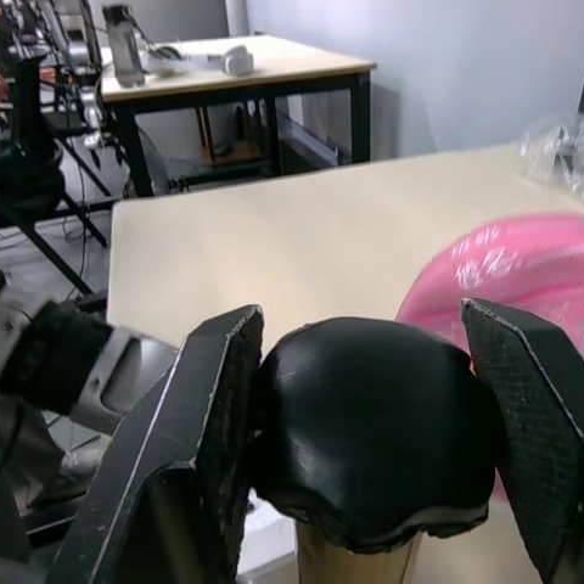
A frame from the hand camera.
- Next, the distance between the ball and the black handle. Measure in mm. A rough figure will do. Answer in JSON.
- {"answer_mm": 198}
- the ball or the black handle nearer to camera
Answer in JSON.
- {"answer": "black handle"}
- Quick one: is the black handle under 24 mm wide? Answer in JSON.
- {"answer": false}
